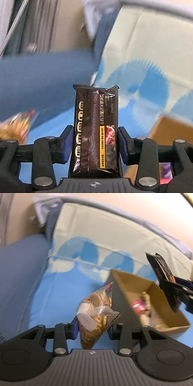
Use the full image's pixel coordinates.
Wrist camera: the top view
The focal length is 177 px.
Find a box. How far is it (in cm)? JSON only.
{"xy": [192, 138], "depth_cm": 40.8}
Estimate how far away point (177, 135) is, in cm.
43.1
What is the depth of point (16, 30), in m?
0.861
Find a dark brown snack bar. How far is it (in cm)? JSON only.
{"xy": [95, 119], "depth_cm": 12.2}
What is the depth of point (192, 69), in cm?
62.7
